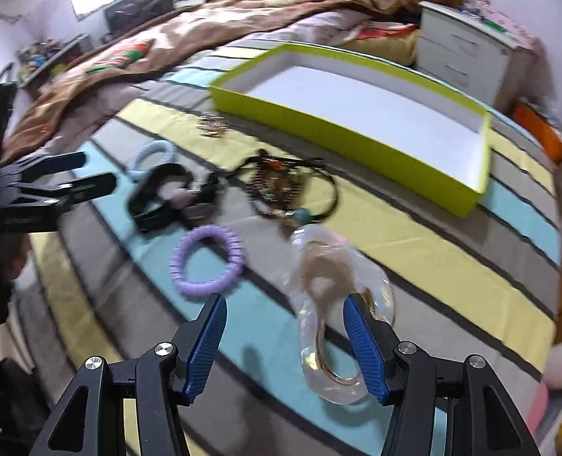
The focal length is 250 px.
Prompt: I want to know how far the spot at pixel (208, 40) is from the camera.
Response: 56.3 centimetres

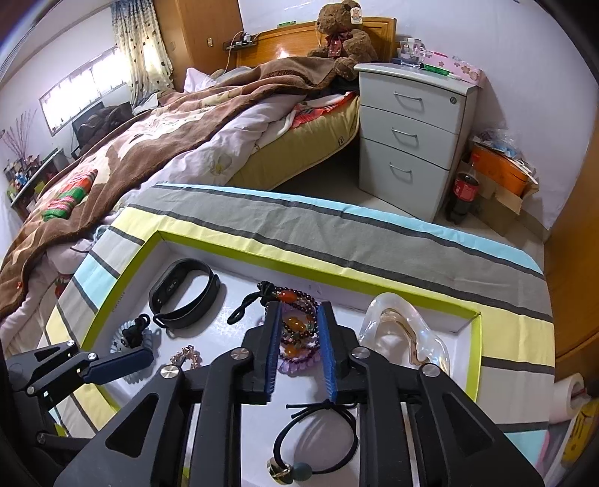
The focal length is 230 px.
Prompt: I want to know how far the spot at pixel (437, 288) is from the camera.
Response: 15.9 centimetres

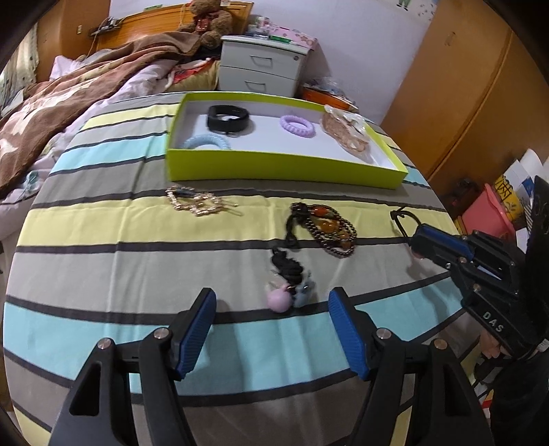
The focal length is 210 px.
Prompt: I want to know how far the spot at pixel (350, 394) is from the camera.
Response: 10.5 centimetres

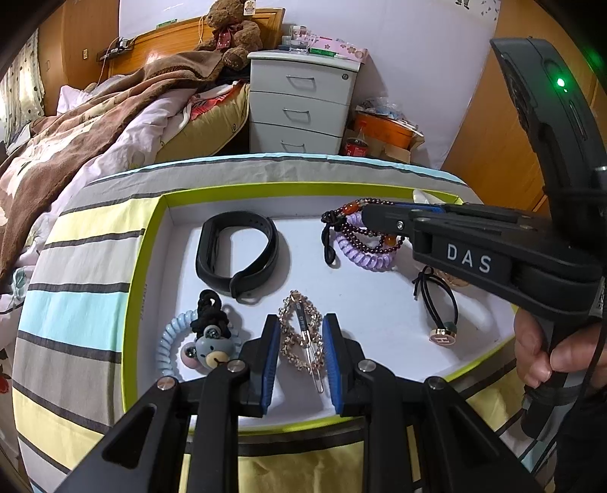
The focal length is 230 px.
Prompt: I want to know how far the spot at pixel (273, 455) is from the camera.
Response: 9.2 centimetres

